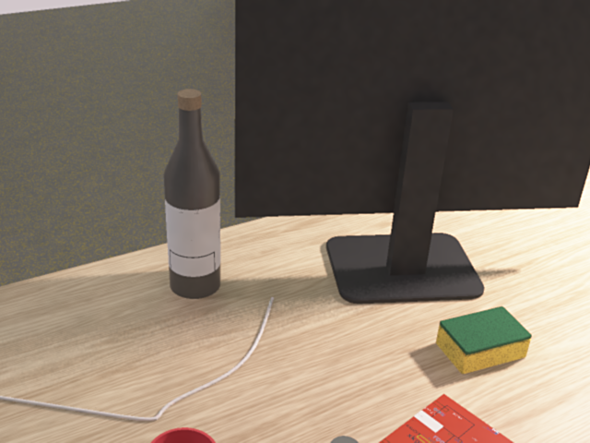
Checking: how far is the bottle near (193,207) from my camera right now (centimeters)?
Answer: From the look of it, the bottle near (193,207) is 98.4 centimeters from the camera.
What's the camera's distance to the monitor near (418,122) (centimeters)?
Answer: Along the camera's viewing axis, the monitor near (418,122) is 98.9 centimeters out.
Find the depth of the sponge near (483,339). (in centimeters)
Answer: From where the picture was taken, the sponge near (483,339) is about 96.1 centimeters away.
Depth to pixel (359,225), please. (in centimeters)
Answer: Pixel (359,225) sits 125.6 centimeters from the camera.
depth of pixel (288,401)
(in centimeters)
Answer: The depth at pixel (288,401) is 90.4 centimeters.
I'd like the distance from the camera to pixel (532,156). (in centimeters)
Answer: Pixel (532,156) is at a depth of 107.2 centimeters.
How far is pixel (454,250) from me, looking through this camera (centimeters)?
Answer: From where the picture was taken, pixel (454,250) is about 118.7 centimeters away.
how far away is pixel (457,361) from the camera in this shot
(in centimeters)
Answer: The z-distance from the camera to pixel (457,361) is 96.1 centimeters.
